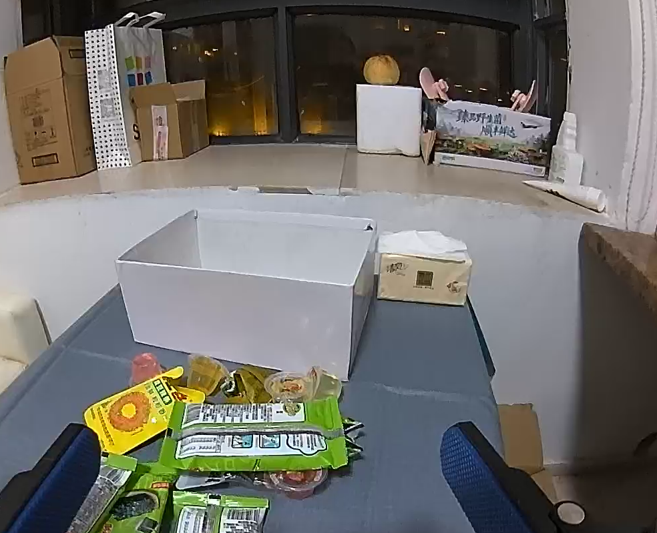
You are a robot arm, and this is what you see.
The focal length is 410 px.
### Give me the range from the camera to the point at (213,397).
approx. 38.7 centimeters

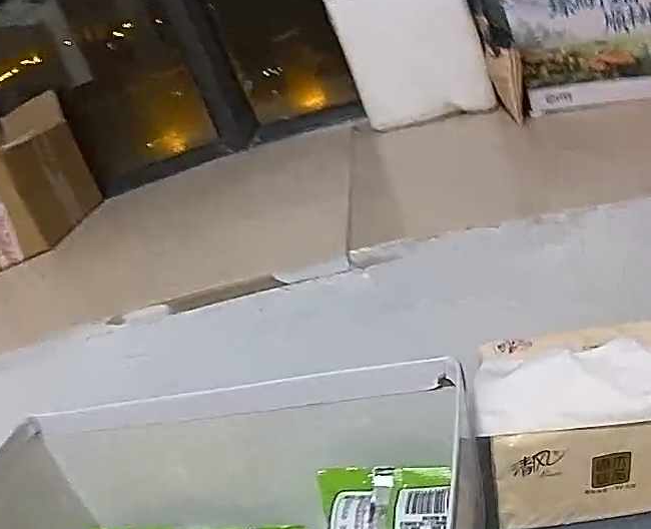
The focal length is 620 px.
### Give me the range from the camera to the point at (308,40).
approx. 90.8 centimeters

